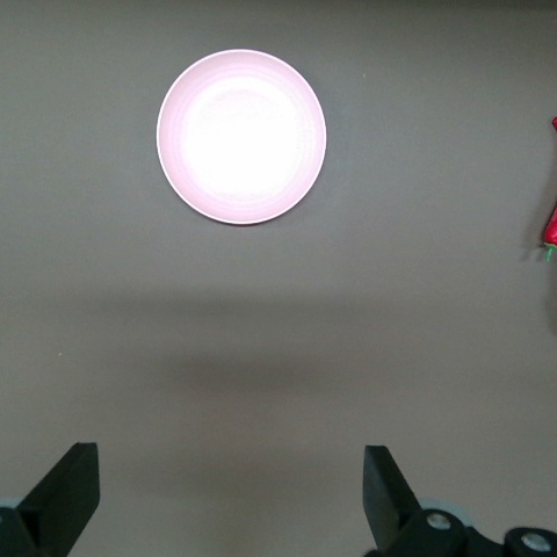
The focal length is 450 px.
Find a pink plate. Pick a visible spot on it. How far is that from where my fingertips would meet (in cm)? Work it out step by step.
Where the fingertips would meet: pixel (233, 453), depth ≈ 16.4 cm
Pink plate: pixel (240, 124), depth ≈ 53.8 cm
Forward = object depth − fingertip depth = 53.8 − 16.4 = 37.4 cm
Right of the fingertips ≈ -1.4 cm
Down from the fingertips ≈ -25.3 cm
Distance = √(forward² + right² + down²) = √(37.4² + (-1.4)² + (-25.3)²) = 45.2 cm
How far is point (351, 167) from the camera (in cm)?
55.4
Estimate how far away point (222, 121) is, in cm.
53.7
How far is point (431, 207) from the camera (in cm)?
56.4
